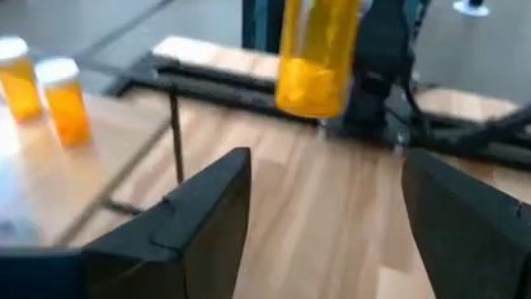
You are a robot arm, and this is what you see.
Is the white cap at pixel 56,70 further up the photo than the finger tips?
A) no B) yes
B)
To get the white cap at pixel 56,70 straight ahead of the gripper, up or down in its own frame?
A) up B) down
B)
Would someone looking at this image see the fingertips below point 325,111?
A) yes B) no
A)
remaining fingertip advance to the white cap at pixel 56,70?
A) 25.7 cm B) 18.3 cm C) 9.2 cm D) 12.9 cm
B)
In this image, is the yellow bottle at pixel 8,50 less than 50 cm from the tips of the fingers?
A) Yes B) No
A)
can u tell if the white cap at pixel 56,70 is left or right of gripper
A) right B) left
B)
